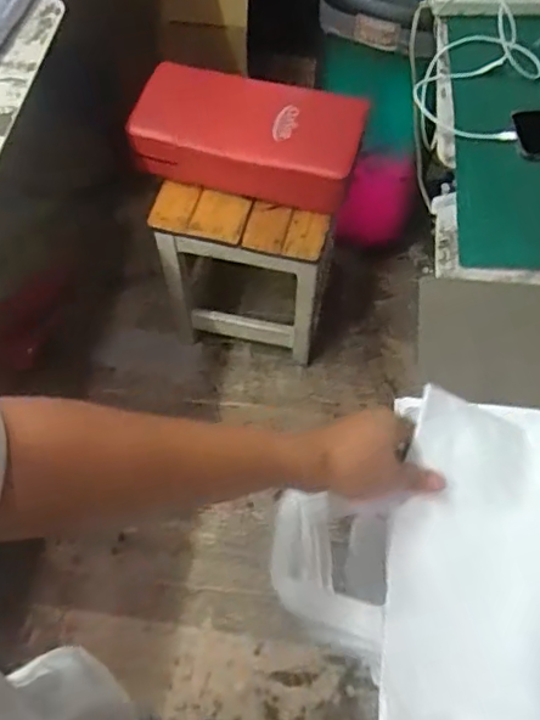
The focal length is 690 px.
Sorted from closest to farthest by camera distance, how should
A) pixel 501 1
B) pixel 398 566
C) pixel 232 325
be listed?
pixel 398 566 < pixel 501 1 < pixel 232 325

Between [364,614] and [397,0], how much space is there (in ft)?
3.284

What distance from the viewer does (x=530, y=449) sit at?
2.109ft

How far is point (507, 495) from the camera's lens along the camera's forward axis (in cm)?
62.4

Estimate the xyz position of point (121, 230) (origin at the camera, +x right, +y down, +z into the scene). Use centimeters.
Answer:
(-36.4, -32.0, 164.6)

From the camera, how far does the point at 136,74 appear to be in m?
1.716

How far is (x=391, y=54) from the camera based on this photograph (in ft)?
3.724

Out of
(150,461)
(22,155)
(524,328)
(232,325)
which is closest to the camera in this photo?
(150,461)

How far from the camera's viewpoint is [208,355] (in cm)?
159.0

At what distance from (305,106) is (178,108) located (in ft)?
0.731

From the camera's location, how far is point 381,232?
167.0 cm

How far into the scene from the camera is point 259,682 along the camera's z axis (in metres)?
1.315

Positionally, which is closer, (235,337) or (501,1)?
(501,1)

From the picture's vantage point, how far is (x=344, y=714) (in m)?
1.294

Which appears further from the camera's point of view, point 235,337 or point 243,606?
point 235,337

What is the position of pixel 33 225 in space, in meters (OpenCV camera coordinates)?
(-0.585, -0.335, 1.658)

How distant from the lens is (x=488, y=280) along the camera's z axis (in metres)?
0.800

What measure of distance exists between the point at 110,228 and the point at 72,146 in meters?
0.246

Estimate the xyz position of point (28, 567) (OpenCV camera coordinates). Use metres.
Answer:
(-0.471, 0.396, 1.377)

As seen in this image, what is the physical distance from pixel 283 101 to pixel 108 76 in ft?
2.450

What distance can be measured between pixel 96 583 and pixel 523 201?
1.055m

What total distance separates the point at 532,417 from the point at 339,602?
24.8 cm

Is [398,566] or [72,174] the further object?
[72,174]
